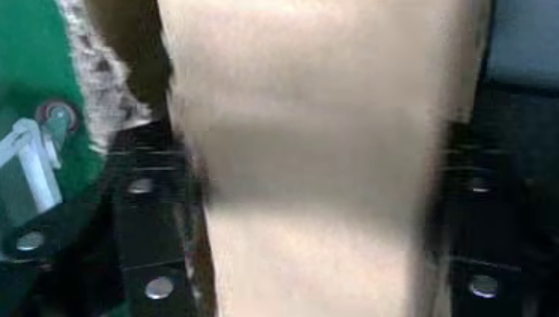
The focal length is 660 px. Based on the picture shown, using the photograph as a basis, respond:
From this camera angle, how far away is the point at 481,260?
0.356 feet

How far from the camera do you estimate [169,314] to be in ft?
0.319

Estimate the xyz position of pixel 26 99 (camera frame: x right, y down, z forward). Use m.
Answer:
(-0.678, -0.157, 1.709)

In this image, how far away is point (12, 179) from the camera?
5.653 feet

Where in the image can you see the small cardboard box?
(322, 66)

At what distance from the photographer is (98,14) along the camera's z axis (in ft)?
0.436

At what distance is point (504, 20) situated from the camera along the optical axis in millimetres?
362

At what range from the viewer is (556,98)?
373 mm

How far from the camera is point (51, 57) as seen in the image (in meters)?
1.540

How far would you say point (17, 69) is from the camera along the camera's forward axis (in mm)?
1626
